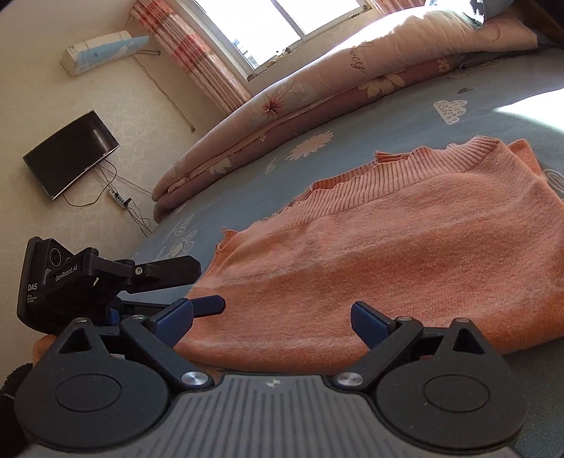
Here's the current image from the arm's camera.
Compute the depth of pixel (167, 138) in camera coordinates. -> 2.257 metres from the camera.
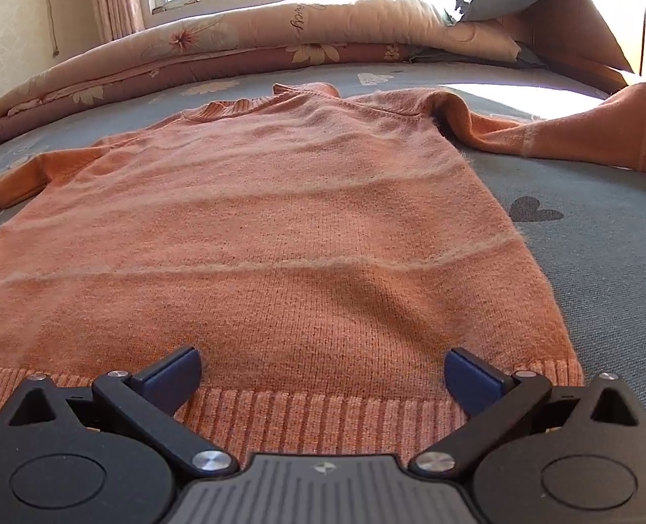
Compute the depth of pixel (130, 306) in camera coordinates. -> 0.185 metres from the camera.
